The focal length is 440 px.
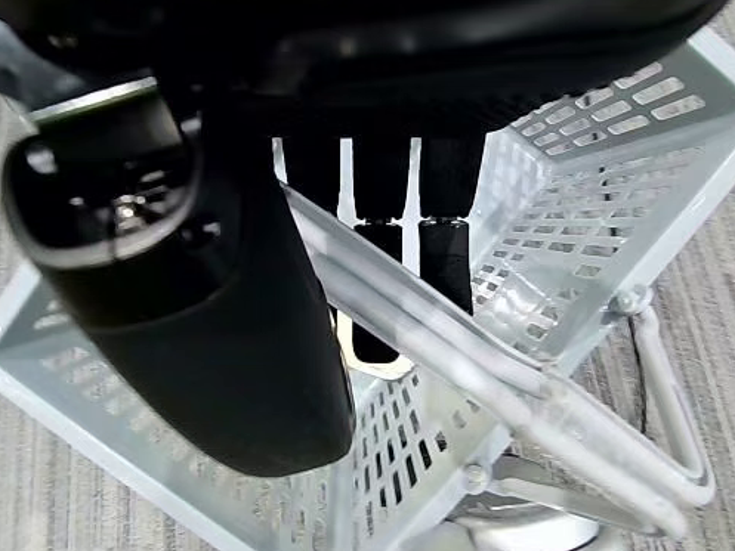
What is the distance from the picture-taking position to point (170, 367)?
6.2cm

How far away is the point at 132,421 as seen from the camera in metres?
0.249

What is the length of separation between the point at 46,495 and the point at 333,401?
0.881 metres

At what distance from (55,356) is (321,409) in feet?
0.793

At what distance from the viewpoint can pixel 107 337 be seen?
5.7 centimetres

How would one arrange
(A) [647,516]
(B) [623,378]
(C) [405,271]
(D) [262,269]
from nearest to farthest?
(D) [262,269] < (C) [405,271] < (A) [647,516] < (B) [623,378]

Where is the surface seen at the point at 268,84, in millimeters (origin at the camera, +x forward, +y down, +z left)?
(54, -23, 12)

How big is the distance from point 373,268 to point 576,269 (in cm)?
20.6

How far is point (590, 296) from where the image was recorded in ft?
0.836

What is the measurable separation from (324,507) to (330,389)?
0.840 feet

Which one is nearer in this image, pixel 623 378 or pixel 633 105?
pixel 633 105

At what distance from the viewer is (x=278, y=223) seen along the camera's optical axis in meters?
0.065

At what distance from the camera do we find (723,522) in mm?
547

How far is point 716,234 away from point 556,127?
1.316 feet

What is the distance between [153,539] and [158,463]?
0.559 meters

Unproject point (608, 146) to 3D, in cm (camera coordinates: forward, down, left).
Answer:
(35.0, -9.8, -18.2)

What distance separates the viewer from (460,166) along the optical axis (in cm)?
11.6

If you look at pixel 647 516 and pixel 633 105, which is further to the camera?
pixel 633 105

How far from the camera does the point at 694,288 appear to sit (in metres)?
0.618

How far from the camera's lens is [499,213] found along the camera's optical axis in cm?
45.9

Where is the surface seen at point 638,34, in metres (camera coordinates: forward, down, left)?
(0.054, -0.028, -0.032)

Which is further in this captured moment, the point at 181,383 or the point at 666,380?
the point at 666,380

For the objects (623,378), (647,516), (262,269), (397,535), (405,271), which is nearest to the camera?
(262,269)
